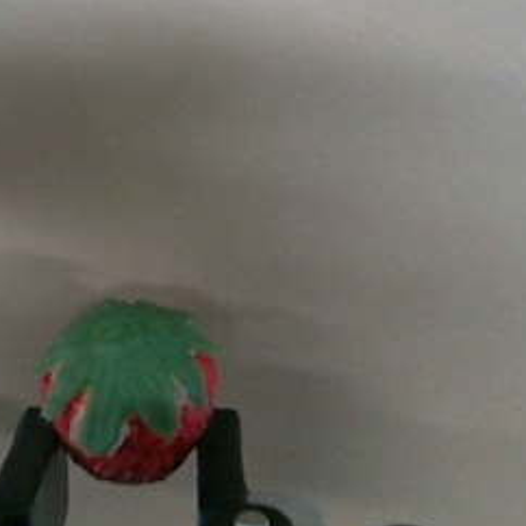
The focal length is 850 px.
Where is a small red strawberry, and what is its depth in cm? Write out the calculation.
Position in the image: (127, 383)
Edge pixels: (129, 303), (129, 483)
Apparent size = 483 - 303 = 180 px
True size ≈ 3.3 cm
Depth = focal length · true size / apparent size = 850 · 3.3 / 180 = 15.6 cm
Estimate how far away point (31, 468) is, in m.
0.14
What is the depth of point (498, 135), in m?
0.17
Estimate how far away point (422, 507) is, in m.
0.19
